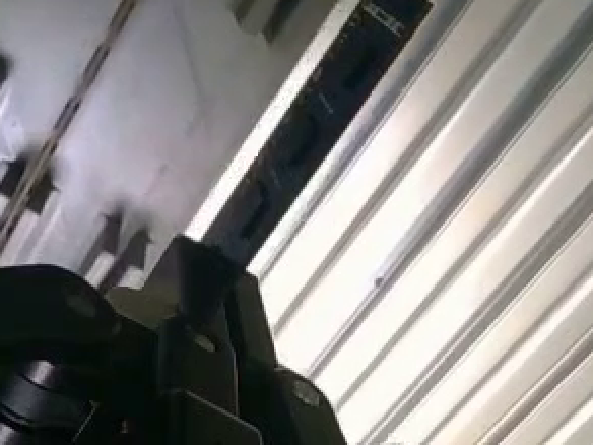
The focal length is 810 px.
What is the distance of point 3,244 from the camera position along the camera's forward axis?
0.235m

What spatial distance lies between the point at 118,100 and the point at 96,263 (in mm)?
51

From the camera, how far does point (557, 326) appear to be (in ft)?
0.991

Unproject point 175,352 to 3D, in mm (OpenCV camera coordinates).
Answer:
(-17, 18, 110)

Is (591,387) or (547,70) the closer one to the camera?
(547,70)

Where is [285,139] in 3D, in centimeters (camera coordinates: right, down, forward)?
(-0.2, -1.4, 14.2)

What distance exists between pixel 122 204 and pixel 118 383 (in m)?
0.153

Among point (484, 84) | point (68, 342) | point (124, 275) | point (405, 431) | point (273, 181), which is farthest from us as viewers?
point (405, 431)

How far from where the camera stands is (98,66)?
0.236 m

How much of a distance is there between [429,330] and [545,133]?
0.077 m

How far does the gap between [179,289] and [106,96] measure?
12.0 centimetres

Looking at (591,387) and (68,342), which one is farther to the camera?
(591,387)

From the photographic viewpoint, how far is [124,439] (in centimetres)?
10.2

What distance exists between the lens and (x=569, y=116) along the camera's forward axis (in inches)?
10.67

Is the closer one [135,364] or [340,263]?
[135,364]

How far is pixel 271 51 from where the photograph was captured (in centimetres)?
24.0

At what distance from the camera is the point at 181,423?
8.9cm

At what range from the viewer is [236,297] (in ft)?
0.467

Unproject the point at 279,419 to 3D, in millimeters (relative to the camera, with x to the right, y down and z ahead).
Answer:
(-2, 28, 113)

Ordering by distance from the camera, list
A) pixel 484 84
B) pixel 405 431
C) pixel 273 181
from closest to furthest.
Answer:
1. pixel 273 181
2. pixel 484 84
3. pixel 405 431

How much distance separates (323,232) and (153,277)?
0.435 feet

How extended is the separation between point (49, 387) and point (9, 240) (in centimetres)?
14.6

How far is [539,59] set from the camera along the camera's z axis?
0.263m
